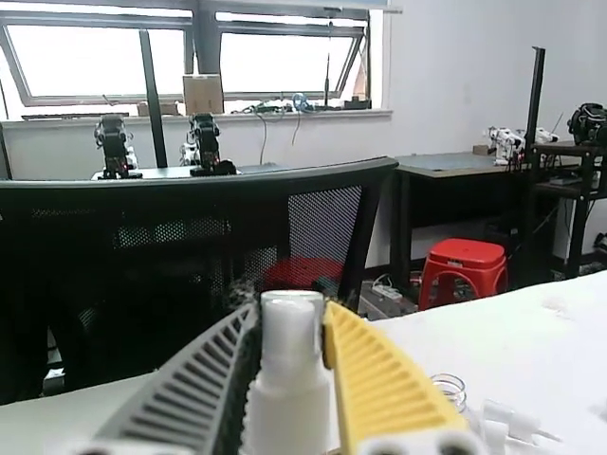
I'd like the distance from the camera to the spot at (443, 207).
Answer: 2102 mm.
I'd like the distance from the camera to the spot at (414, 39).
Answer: 2078 mm.
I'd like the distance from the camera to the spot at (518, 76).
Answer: 2268 mm.
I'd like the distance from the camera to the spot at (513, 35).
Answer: 2202 mm.
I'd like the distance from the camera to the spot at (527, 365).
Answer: 390 mm.
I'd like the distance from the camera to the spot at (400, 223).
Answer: 2056 mm.
